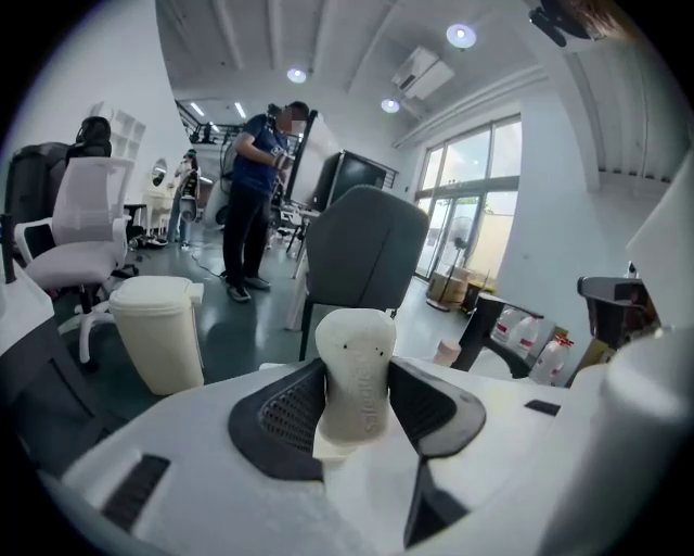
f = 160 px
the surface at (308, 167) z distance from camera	70.1 centimeters
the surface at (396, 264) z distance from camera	56.5 centimeters
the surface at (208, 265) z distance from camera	156.4 centimeters
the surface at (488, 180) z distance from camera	255.5 centimeters
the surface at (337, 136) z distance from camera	460.1 centimeters
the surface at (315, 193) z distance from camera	85.0 centimeters
